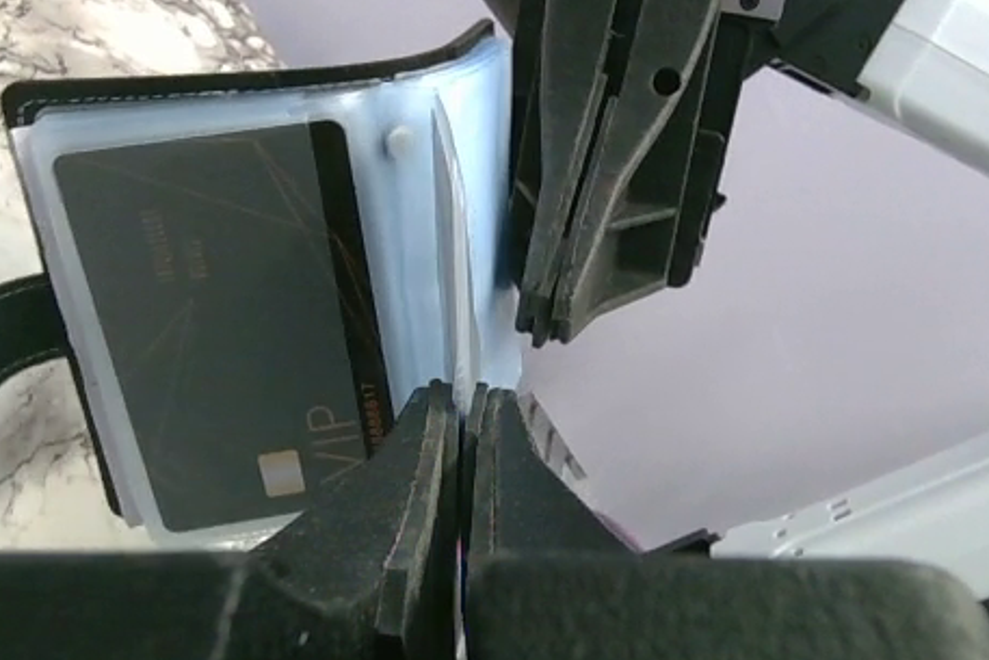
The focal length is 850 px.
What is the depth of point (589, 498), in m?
0.743
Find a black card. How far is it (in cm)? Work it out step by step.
Location: (219, 245)
Edge pixels: (109, 346), (373, 300)
Apparent span = sqrt((373 - 109)^2 + (346 - 300)^2) = 268 px
Real span: about 5.4 cm
Depth = focal length * real span / apparent span = 850 * 5.4 / 268 = 17.1 cm
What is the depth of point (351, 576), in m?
0.068
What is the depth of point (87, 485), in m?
0.295
